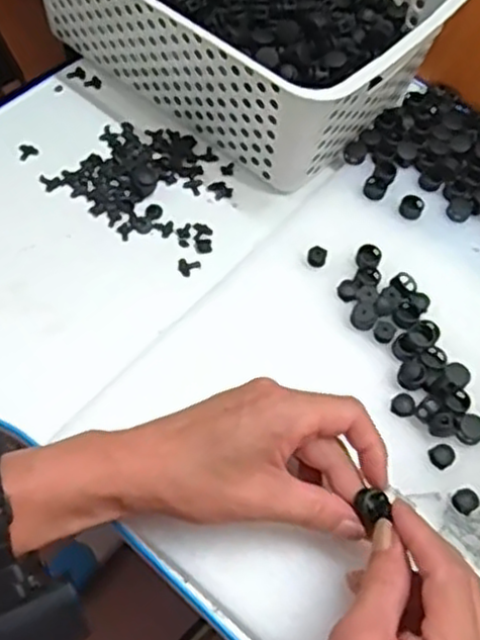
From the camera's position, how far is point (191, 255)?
518 millimetres

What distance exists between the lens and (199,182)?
553mm

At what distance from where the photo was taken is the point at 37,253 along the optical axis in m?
0.507

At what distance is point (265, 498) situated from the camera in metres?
0.377

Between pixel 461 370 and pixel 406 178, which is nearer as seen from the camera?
pixel 461 370

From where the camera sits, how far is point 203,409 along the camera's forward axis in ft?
1.286

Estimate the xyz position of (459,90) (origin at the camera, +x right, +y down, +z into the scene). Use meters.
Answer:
(0.188, -0.197, 0.626)

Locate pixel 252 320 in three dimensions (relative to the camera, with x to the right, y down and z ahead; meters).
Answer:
(0.008, 0.000, 0.486)

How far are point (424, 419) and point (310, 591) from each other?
0.123m

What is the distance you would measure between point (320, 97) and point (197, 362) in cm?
18.4

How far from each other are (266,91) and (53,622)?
33.4 cm

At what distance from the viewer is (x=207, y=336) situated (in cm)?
47.8

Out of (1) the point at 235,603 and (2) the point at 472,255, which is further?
(2) the point at 472,255

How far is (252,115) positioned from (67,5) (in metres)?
0.190

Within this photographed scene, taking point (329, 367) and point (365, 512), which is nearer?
point (365, 512)

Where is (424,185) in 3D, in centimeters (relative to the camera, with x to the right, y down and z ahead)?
(13.9, -10.2, 55.4)

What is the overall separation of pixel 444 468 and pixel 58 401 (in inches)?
9.21

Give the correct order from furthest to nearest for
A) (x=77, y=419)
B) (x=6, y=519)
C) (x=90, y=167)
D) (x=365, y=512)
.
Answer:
(x=90, y=167) → (x=77, y=419) → (x=365, y=512) → (x=6, y=519)

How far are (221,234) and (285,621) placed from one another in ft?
0.845

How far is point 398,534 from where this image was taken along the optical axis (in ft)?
1.210

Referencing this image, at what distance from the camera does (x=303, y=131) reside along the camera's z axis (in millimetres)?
499

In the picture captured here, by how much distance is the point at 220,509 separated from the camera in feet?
1.216

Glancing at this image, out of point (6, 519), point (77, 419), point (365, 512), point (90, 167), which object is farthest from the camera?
point (90, 167)
